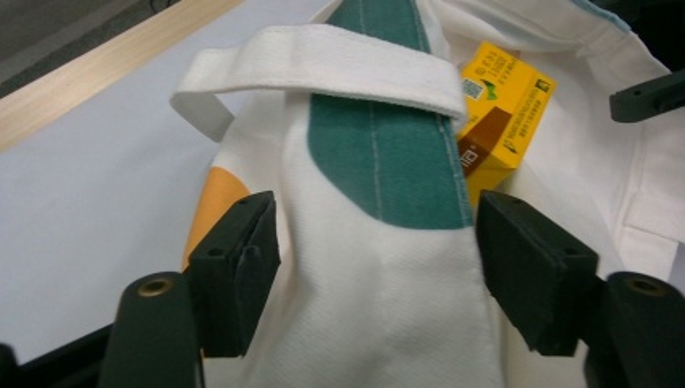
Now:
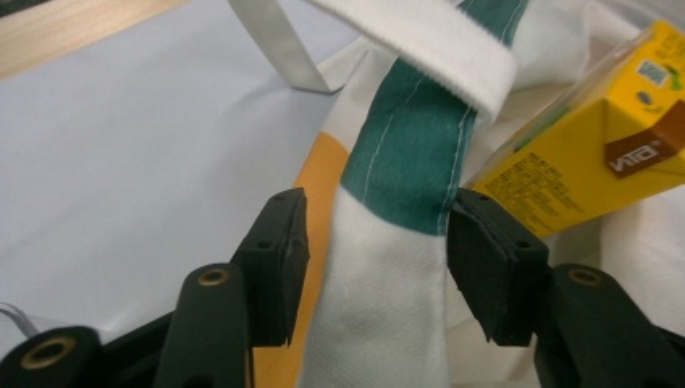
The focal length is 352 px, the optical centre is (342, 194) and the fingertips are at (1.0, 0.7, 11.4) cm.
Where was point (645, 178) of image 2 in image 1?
[481, 175]
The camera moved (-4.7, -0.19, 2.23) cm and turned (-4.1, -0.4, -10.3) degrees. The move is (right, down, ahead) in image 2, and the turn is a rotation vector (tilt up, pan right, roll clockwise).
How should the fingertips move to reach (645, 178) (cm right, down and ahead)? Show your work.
Same point in image 1: (481, 175)
Lens distortion: small
Without the rotation = (481, 175) rotated by (4.1, 0.4, 10.3) degrees = (488, 175)
Parallax in x = 488 - 645 = -157 px
Pixels from centre = 488 - 342 = 146 px
Depth = (focal length · move right - pixels from centre · move ahead) / parallax = (352 · (-4.7) - 146 · 2.23) / (-157) = (-1654.4 - 325.58) / (-157) = -1979.98 / (-157) = 12.6 cm
Right of the camera ≈ 11.0 cm
Down from the camera ≈ -0.6 cm
From the fingertips = (right, down, depth) - fingertips = (11.0, -0.6, 12.6) - (1.0, 0.7, 11.4) = (10.0, -1.3, 1.2) cm
Would closing now pinch that exact spot? no
